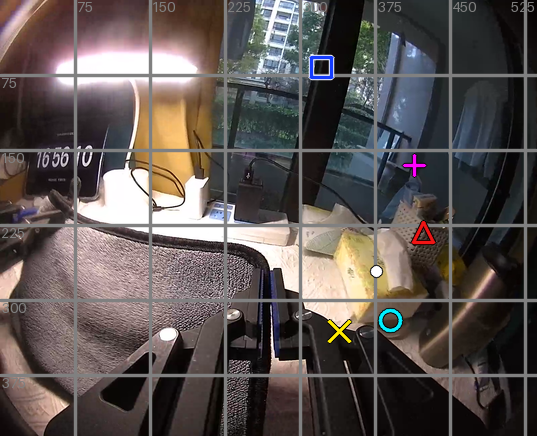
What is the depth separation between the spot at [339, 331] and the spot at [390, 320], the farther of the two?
5 inches
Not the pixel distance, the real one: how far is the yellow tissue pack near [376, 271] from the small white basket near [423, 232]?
6 inches
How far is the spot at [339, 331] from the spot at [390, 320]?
8 inches
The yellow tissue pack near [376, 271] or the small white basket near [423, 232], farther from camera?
The small white basket
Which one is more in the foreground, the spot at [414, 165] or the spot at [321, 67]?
The spot at [321, 67]
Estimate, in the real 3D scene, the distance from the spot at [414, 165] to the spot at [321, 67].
74 inches
